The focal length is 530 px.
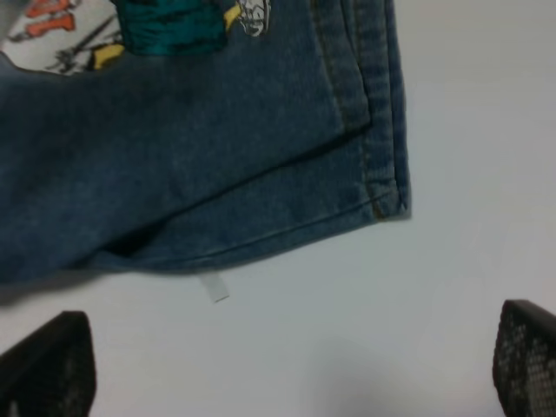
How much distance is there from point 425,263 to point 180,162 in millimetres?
147

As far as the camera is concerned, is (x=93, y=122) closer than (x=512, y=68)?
Yes

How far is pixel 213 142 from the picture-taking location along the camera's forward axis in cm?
28.2

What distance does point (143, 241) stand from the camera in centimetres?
28.1

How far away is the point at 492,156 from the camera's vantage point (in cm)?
30.7

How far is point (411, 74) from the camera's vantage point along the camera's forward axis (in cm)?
30.5

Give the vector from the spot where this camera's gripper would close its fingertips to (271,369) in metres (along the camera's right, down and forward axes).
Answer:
(-0.007, 0.058, 0.172)

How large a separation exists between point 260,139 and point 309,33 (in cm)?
6.6

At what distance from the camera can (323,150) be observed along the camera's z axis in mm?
292

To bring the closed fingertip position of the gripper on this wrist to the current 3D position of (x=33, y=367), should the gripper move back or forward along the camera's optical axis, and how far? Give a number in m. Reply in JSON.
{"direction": "back", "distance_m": 0.032}

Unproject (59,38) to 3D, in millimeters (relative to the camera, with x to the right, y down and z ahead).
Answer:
(-119, -93, 289)

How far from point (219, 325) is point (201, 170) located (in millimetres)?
85

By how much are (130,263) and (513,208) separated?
21.5 centimetres

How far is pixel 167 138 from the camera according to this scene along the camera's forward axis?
0.28 m

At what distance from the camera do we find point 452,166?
0.30m

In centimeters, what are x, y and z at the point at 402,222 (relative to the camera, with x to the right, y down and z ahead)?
(6.9, 0.7, 30.1)

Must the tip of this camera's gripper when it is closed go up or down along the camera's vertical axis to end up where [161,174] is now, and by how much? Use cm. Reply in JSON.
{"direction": "up", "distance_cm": 4.9}

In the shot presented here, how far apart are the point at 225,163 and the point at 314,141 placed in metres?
0.05

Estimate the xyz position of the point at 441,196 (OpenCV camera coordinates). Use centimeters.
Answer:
(9.2, -0.8, 30.3)

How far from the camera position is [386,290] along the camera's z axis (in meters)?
0.30

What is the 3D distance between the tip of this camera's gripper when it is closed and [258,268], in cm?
17.4

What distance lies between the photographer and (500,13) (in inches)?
12.23

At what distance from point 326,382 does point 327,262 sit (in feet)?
0.22
